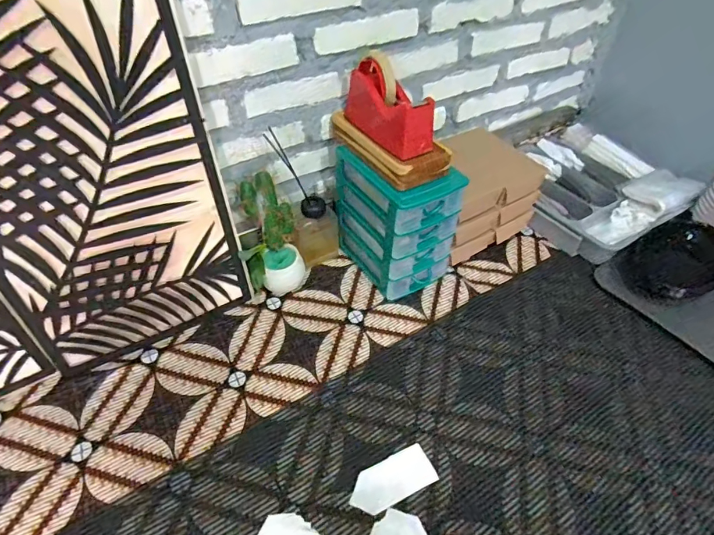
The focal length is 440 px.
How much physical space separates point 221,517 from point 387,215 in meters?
0.455

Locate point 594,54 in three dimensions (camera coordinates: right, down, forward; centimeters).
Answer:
(54.5, -48.9, 101.0)

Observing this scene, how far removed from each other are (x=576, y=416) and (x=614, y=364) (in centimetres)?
11.5

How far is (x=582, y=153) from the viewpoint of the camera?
0.986m

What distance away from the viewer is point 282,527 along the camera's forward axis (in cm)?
42.2

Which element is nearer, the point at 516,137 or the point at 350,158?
the point at 350,158

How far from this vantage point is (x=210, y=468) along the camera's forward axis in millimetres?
567

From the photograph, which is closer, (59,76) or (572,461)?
(59,76)

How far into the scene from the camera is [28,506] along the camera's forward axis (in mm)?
529

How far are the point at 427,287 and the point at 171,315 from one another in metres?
0.433

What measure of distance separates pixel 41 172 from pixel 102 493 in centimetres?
39.4

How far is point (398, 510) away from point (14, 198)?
582 millimetres

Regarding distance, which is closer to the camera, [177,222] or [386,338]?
[177,222]

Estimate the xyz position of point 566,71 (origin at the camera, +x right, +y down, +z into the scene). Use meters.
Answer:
(0.477, -0.447, 1.003)

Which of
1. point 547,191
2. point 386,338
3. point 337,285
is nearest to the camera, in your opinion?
point 386,338

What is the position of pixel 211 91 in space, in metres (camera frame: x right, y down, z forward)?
(-0.200, -0.243, 0.605)

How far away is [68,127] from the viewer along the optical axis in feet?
1.645

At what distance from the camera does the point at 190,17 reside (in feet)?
1.759

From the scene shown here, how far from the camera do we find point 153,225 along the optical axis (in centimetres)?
61.8

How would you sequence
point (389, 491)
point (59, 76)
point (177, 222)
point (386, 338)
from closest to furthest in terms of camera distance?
point (59, 76) → point (389, 491) → point (177, 222) → point (386, 338)

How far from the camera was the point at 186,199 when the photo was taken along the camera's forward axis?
0.620 metres

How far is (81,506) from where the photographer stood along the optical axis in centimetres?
53.2

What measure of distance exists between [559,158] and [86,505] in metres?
1.056
